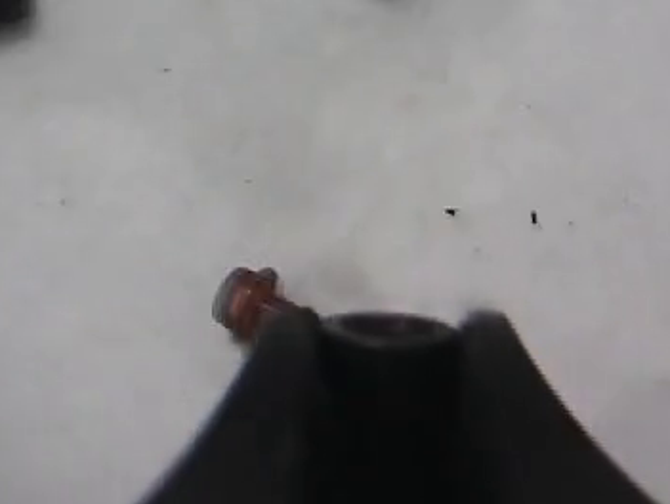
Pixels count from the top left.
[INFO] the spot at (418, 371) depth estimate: 0.104 meters
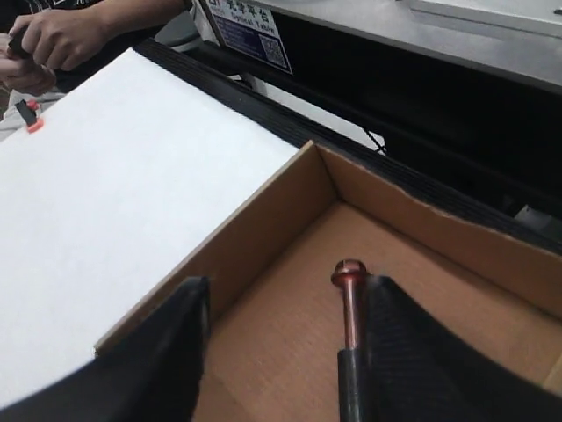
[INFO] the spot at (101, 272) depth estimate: 0.280 meters
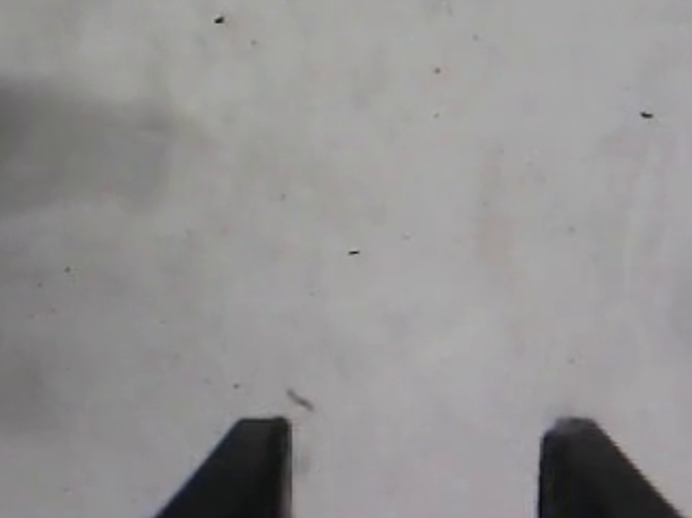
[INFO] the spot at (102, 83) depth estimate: 0.305 meters
